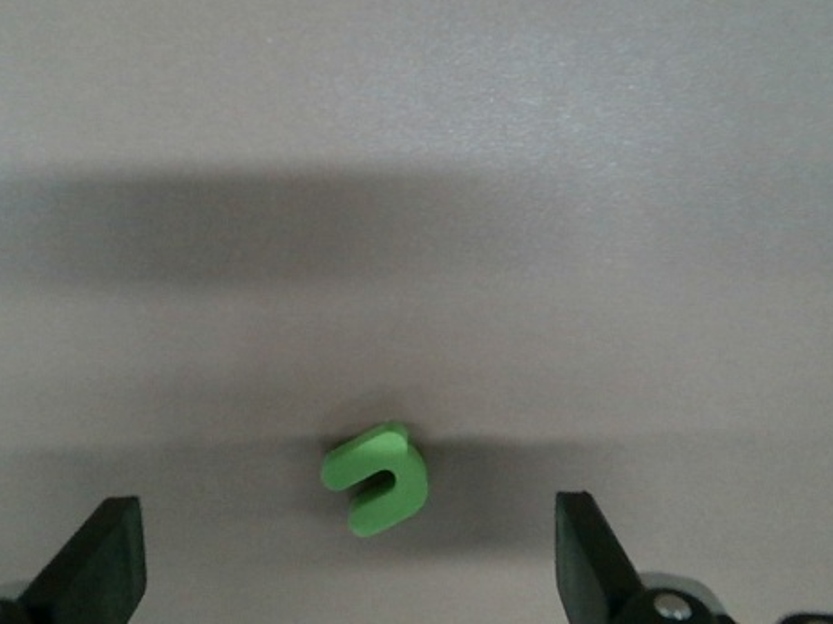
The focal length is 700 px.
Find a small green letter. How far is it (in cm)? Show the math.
Pixel: (413, 482)
Edges: (354, 437), (403, 522)
Apparent size = sqrt((403 - 354)**2 + (522 - 437)**2) = 98 px
Real size ~ 2.5 cm
Distance from the camera = focal length * real size / apparent size = 700 * 2.5 / 98 = 17.9 cm
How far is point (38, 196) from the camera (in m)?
0.175
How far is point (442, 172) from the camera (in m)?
0.174
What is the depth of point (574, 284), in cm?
17.8
